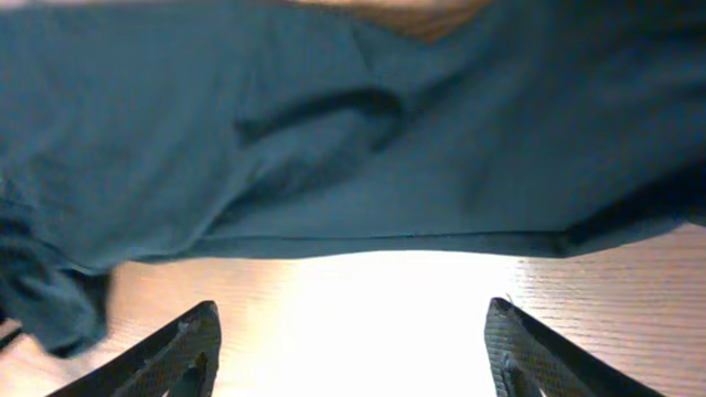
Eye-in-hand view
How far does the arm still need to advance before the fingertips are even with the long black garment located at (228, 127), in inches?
6.9 inches

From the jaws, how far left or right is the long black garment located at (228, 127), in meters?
0.086 meters to the left

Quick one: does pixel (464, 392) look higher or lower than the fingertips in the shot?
lower

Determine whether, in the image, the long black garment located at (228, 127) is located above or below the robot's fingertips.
above

